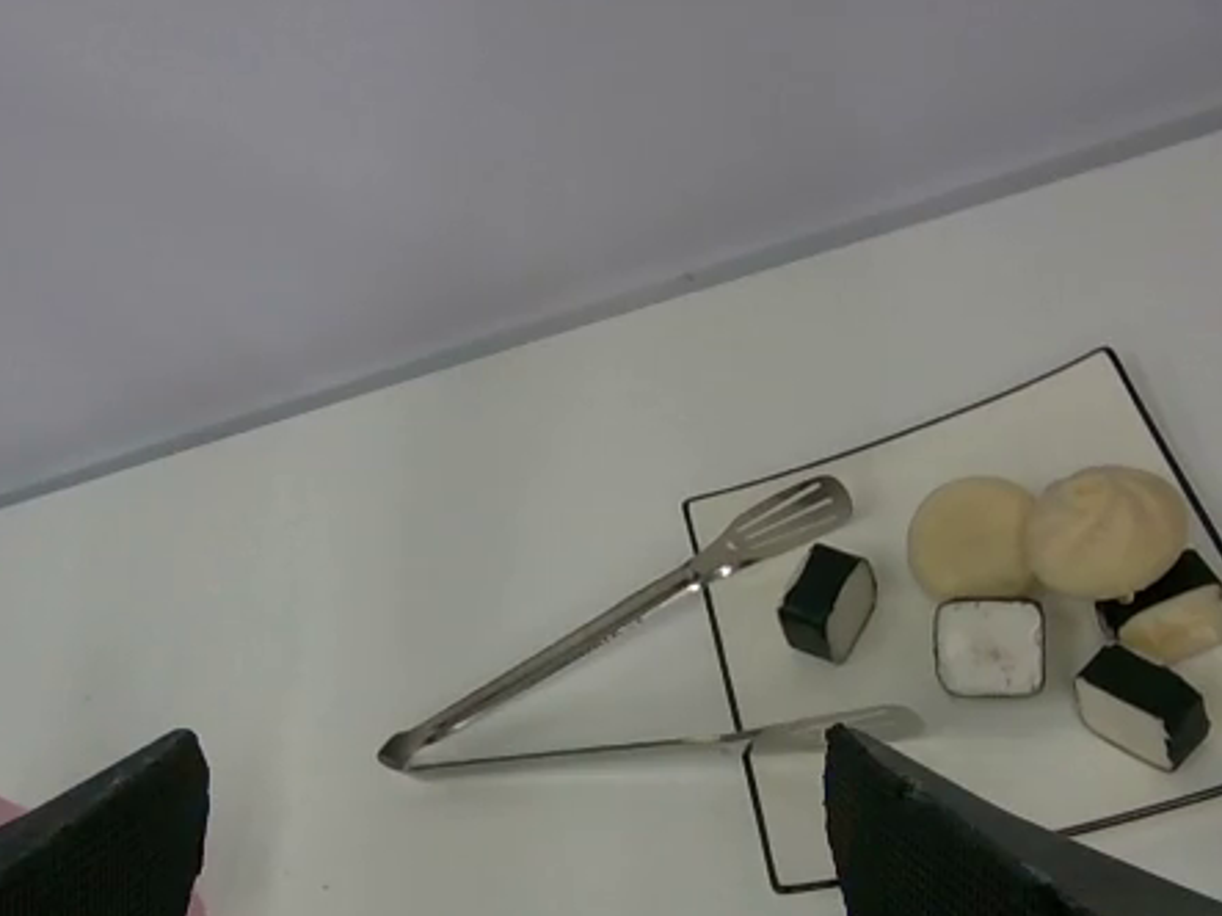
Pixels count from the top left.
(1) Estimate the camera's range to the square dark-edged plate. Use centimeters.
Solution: 44.8 cm
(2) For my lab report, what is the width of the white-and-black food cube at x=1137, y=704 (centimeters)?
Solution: 5.0 cm
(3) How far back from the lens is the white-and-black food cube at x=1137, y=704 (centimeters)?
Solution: 39.9 cm
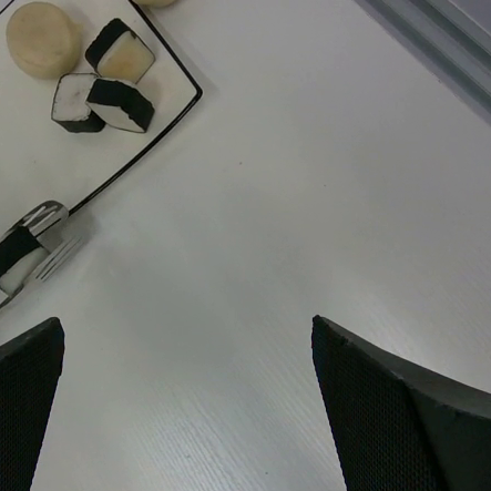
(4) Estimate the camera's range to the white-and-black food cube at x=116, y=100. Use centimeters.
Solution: 31.4 cm
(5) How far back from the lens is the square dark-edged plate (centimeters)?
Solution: 39.1 cm
